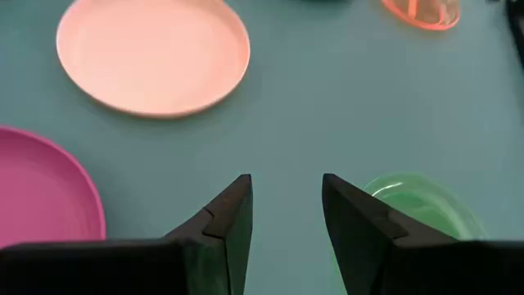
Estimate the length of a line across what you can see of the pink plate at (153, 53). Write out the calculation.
Physical span: about 18.7 cm
Opposite edges: (60, 58), (248, 58)
Span in pixels = 248 - 60 = 188 px
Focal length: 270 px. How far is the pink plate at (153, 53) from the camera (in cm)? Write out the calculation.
Distance from the camera = focal length * physical span / span in pixels = 270 * 18.7 / 188 = 26.9 cm
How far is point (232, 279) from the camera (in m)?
0.07
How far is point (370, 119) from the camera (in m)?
0.31
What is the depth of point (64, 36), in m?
0.27
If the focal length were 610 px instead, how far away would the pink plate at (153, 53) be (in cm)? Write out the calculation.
Distance from the camera = focal length * physical span / span in pixels = 610 * 18.7 / 188 = 60.7 cm
